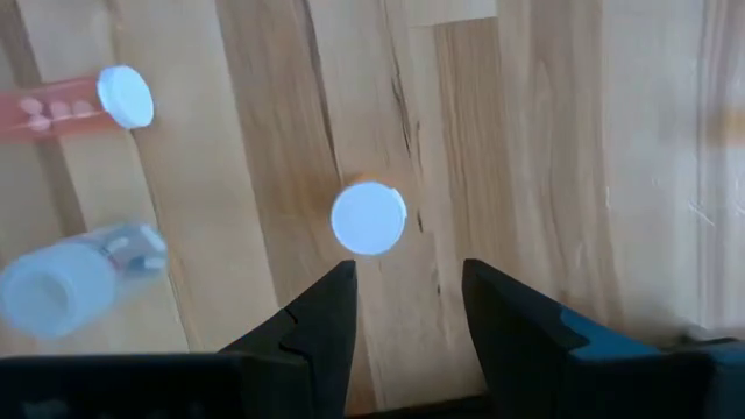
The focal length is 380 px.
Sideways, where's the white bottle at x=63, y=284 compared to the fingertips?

Left 124 mm.

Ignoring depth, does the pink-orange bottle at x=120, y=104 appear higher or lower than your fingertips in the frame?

Higher.

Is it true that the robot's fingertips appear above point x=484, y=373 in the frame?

Yes.

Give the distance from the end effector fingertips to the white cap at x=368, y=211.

33 mm.

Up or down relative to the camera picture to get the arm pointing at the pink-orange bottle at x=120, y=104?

Up.

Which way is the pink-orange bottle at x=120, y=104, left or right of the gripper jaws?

Left.

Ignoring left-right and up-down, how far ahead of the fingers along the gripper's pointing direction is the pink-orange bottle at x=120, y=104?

69 mm.

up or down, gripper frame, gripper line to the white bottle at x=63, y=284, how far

Down 16 mm.

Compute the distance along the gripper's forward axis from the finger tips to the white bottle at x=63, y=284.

19 mm.

